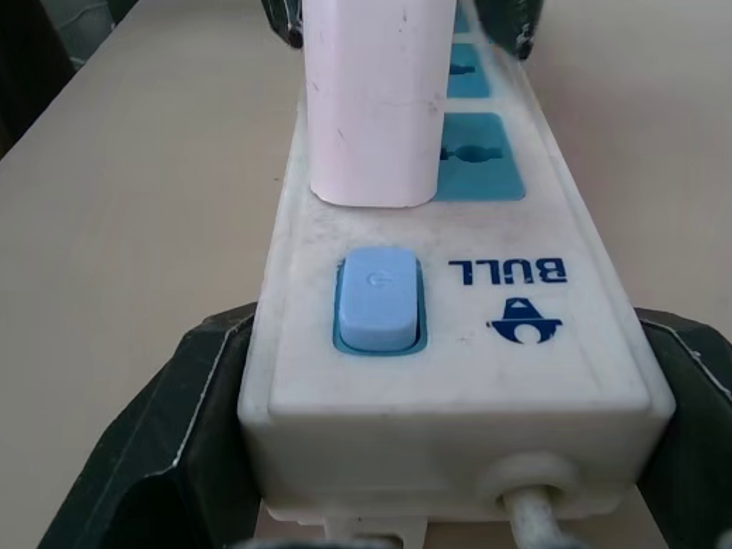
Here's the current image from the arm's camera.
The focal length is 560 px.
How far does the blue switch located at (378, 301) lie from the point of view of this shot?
7.4 cm
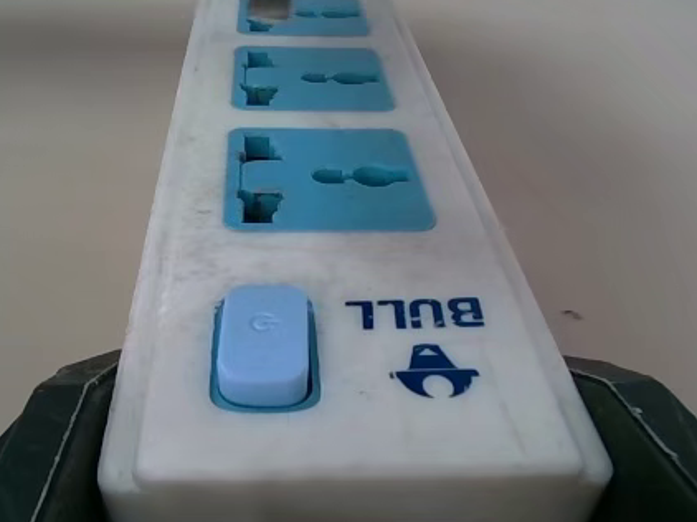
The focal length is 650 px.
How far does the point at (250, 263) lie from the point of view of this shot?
9.0 cm
